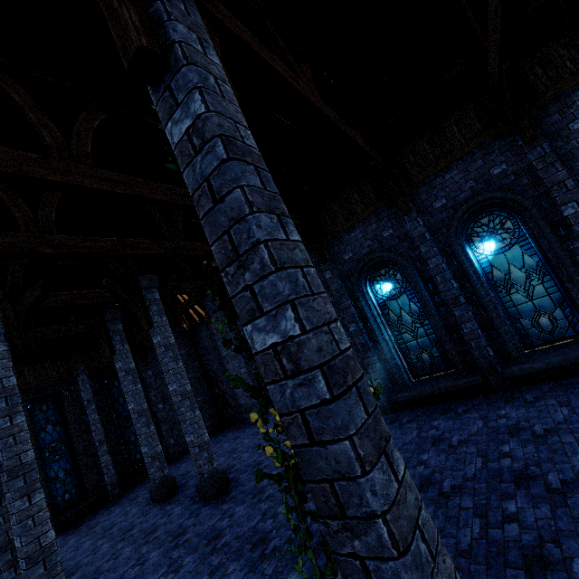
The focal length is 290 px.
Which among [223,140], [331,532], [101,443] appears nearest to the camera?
[331,532]

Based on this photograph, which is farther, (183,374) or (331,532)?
(183,374)

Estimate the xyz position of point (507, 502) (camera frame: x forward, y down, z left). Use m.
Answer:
(4.12, 3.03, -3.10)

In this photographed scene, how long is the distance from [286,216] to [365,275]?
771 cm

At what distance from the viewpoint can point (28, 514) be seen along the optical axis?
5.73 meters

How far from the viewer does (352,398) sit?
165 centimetres

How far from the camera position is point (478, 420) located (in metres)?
6.60

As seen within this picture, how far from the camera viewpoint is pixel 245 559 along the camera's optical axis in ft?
17.4

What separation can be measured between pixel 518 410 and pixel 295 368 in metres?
7.13

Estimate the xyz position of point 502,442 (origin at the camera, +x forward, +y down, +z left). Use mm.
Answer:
(5453, 2888, -4013)

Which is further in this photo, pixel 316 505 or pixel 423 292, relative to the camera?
pixel 423 292

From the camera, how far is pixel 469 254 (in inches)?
301

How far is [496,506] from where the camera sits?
4141 millimetres

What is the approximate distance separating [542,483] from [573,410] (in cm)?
226

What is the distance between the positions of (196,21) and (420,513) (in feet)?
12.4

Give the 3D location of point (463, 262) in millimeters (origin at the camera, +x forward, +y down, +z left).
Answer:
(7473, -689, -4495)

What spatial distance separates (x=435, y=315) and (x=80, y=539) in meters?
13.7

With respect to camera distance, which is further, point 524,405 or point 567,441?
point 524,405

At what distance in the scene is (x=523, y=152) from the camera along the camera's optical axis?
6.82 meters

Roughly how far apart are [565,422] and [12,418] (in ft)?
35.8

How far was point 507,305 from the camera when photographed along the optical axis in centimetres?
759

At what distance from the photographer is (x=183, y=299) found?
718 inches

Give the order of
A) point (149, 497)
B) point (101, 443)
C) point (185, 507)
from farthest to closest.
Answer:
point (101, 443) > point (149, 497) > point (185, 507)
